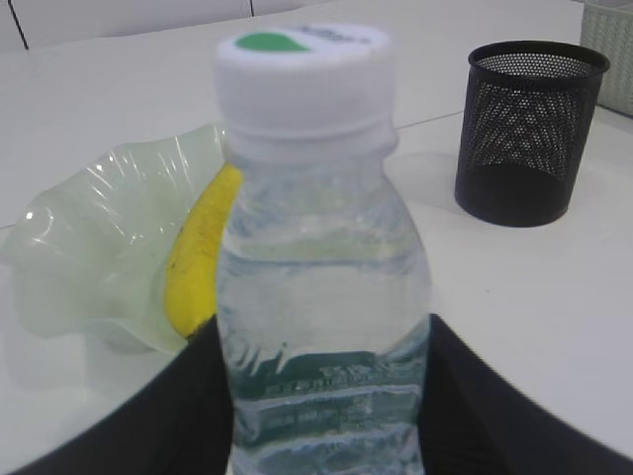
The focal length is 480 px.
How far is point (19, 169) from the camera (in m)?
0.450
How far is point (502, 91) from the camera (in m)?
0.294
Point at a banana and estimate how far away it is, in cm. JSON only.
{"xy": [198, 256], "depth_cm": 24.0}
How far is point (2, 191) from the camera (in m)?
0.419
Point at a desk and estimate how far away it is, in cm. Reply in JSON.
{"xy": [554, 327], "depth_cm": 26.4}
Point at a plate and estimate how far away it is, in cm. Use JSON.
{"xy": [88, 248], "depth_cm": 29.9}
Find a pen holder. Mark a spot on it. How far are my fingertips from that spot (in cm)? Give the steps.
Where the fingertips would meet: at (326, 349), depth ≈ 12.0 cm
Pen holder: at (529, 129), depth ≈ 29.9 cm
Forward = object depth − fingertip depth = 29.9 − 12.0 = 17.9 cm
Right of the fingertips ≈ 12.8 cm
Down from the fingertips ≈ -8.8 cm
Distance = √(forward² + right² + down²) = √(17.9² + 12.8² + (-8.8)²) = 23.7 cm
